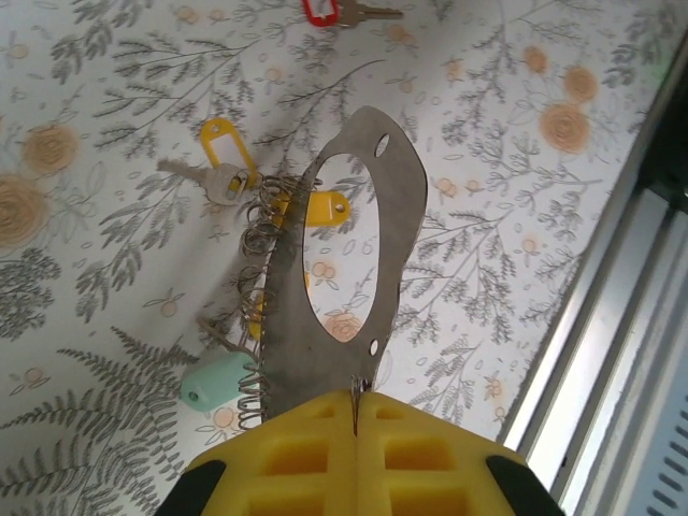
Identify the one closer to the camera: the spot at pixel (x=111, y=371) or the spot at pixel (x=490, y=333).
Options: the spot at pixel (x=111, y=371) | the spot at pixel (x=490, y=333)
the spot at pixel (x=111, y=371)
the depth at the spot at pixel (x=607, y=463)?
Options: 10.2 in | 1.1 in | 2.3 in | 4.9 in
10.2 in
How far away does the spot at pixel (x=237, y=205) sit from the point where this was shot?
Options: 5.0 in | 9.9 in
9.9 in
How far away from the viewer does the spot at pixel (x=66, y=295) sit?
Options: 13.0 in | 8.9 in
8.9 in
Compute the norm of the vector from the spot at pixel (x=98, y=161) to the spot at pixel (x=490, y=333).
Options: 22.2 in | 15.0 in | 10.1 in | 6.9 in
10.1 in
